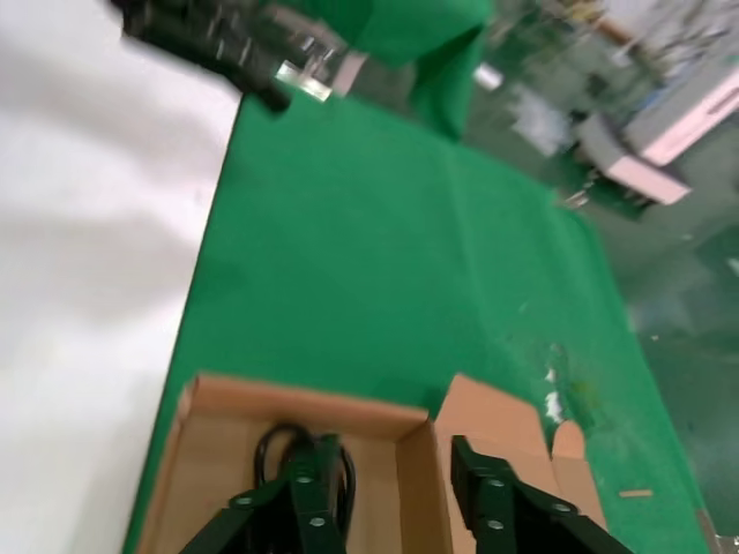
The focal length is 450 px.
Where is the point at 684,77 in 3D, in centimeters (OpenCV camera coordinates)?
(165.4, -107.0, 236.9)

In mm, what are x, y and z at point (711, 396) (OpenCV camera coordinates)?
(1592, 547, 2094)

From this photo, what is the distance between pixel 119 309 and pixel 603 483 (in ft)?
1.62

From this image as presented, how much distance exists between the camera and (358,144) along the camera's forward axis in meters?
0.61

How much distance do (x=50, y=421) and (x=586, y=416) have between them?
509 mm

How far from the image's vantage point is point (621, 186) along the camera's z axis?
2768 mm

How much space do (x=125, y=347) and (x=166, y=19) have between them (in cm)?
22.4

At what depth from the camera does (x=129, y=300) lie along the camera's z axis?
0.35 meters

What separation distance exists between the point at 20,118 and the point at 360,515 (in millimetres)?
435

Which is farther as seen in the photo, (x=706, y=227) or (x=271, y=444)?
(x=706, y=227)

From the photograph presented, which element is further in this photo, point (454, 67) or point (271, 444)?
point (454, 67)

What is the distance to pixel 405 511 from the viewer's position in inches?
13.88

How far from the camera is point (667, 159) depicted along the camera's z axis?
257.5cm

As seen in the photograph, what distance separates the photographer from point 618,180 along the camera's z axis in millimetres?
2645

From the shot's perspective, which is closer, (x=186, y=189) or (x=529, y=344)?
(x=186, y=189)

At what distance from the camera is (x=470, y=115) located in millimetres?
2520

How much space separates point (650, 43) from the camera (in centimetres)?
458.4
